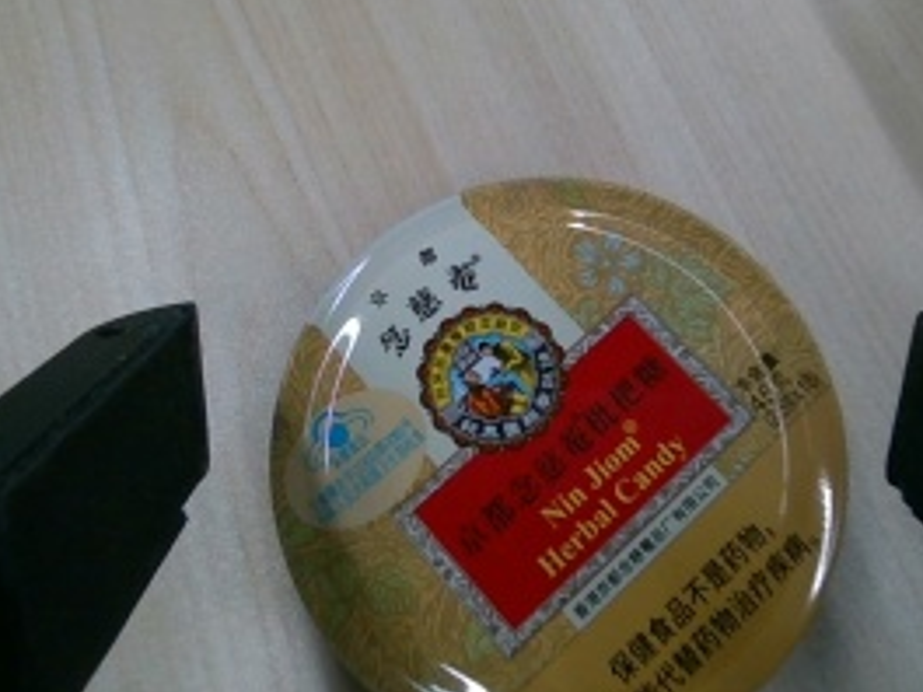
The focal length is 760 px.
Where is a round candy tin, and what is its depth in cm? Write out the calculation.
Position in the image: (561, 463)
Opposite edges: (274, 438), (840, 438)
Span in the image = 840 − 274 = 566 px
Actual span ≈ 7.0 cm
Depth = focal length × actual span / span in the image = 760 × 7.0 / 566 = 9.4 cm
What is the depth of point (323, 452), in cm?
9.4
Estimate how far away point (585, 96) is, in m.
0.13
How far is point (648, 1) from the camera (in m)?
0.13
